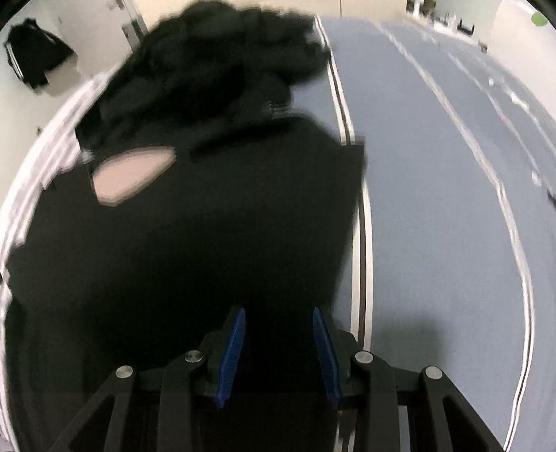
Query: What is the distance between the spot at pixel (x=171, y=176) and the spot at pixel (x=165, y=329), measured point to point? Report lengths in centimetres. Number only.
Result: 15.3
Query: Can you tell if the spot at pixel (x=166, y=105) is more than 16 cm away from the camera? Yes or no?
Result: yes
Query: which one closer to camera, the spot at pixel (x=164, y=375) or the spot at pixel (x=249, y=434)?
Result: spot at pixel (x=164, y=375)
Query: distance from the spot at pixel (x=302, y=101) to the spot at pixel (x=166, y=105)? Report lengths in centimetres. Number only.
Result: 17.6
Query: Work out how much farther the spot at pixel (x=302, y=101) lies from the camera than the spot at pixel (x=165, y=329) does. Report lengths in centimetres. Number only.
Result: 13.1
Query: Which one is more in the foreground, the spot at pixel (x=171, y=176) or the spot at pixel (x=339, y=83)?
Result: spot at pixel (x=171, y=176)
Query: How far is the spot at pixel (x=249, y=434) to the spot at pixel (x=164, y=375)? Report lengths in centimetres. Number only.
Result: 10.3
